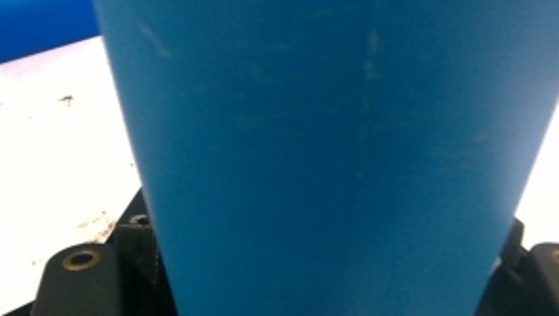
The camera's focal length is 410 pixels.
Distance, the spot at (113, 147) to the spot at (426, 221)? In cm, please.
20.1 cm
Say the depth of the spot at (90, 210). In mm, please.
184 mm
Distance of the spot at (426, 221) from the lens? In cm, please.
5.1 cm
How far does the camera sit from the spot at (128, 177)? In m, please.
0.201 m
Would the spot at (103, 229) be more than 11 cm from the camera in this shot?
Yes
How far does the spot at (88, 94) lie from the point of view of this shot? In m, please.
0.264 m
